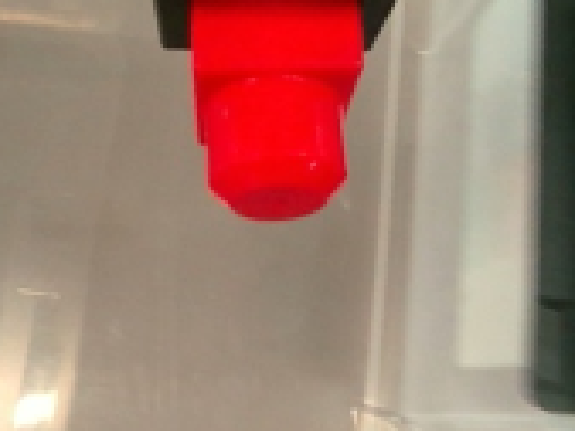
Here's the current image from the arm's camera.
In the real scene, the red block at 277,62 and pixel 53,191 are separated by 10.4 inches, point to point.
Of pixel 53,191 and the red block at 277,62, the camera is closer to the red block at 277,62.
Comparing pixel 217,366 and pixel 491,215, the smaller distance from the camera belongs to pixel 491,215.
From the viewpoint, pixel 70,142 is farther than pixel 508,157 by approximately 3.8 inches.
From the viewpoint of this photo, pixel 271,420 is 13.7 inches away.
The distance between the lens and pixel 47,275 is 14.1 inches.
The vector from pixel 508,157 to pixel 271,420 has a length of 6.6 inches.
